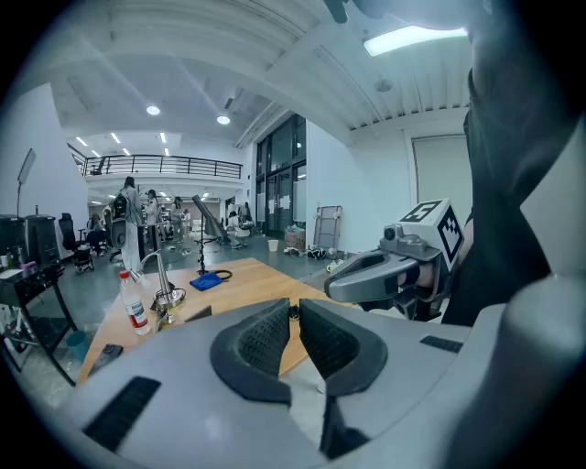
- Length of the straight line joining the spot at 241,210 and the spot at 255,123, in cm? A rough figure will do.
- approx 360 cm
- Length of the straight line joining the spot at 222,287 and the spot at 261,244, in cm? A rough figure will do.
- approx 336 cm
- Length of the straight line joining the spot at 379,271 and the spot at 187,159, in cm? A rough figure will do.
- approx 693 cm
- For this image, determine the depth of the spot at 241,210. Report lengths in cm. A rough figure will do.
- I'd say 590 cm.
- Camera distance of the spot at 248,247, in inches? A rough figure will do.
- Depth: 141 in.
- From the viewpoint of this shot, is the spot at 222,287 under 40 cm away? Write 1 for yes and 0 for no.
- 0
